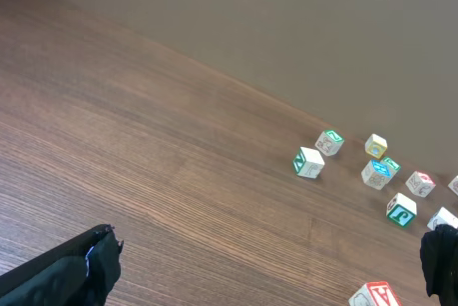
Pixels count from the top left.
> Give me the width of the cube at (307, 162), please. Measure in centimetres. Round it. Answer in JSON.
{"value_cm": 4}
